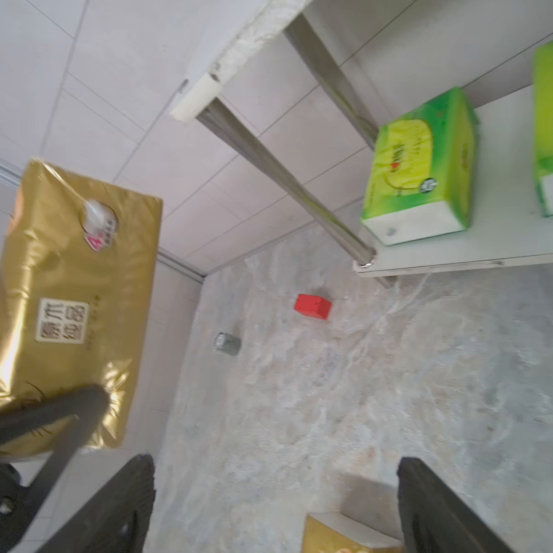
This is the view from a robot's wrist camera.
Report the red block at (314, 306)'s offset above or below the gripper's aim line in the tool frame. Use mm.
161 down
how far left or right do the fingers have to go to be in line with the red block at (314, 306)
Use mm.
64 right
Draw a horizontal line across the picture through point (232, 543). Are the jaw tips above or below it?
above
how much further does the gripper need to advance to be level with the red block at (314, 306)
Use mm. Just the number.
388
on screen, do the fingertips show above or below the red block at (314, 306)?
below
